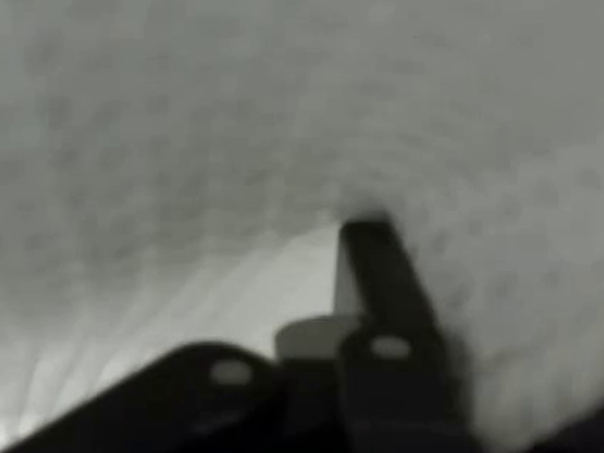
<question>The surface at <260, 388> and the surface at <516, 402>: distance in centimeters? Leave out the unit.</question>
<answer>2.7</answer>
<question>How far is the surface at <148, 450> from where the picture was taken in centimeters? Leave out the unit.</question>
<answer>10.6</answer>
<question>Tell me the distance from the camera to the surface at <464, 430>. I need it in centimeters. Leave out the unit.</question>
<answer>10.7</answer>
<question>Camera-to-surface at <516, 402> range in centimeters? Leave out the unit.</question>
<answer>12.3</answer>
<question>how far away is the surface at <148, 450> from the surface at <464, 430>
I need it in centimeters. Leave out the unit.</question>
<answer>2.9</answer>
